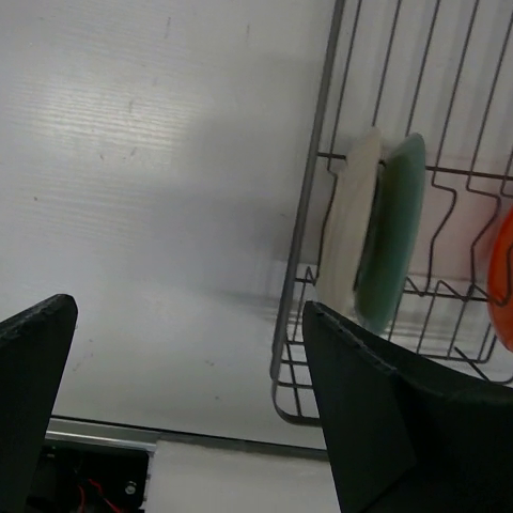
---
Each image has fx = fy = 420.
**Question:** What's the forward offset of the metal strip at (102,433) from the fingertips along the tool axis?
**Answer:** approx. 0.054 m

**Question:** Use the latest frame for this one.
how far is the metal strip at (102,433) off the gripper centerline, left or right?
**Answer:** left 0.099 m

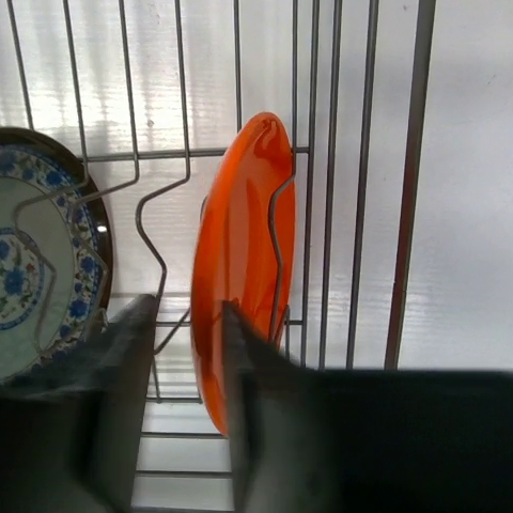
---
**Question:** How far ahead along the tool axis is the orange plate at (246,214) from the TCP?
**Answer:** approx. 0.051 m

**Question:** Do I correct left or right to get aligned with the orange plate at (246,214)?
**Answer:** right

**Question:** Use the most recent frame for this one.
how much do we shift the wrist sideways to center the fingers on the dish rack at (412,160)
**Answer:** right 0.131 m

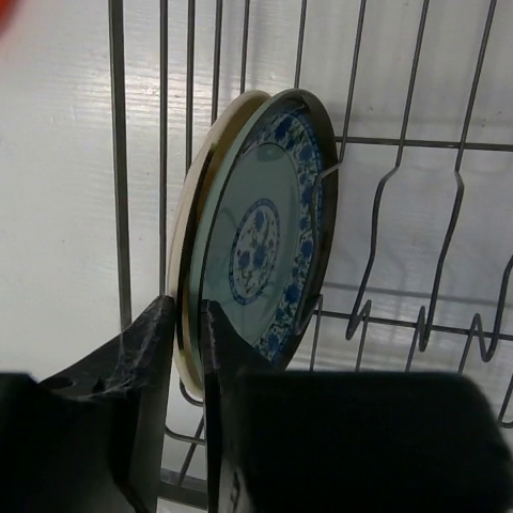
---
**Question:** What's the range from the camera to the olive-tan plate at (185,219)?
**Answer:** approx. 0.144 m

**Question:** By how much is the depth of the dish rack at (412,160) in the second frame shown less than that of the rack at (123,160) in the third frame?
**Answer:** 0.041 m

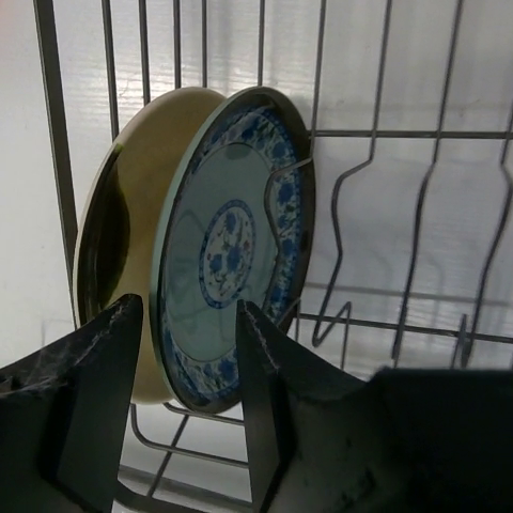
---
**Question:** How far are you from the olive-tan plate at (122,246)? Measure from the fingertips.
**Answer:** approx. 0.034 m

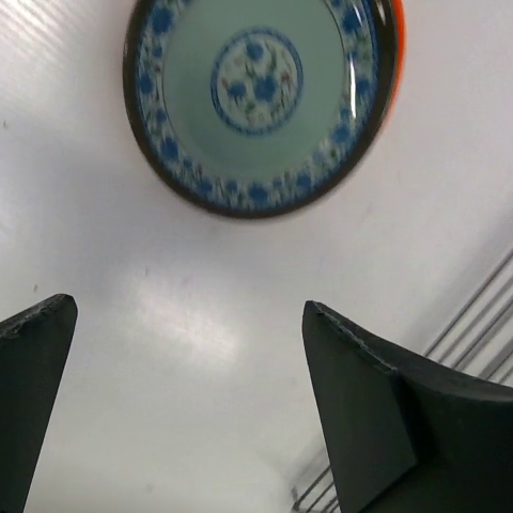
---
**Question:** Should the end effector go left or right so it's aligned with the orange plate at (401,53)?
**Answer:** right

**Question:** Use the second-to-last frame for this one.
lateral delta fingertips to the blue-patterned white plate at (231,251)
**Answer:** right 0.019 m

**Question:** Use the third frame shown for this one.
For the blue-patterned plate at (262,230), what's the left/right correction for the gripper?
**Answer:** right 0.034 m

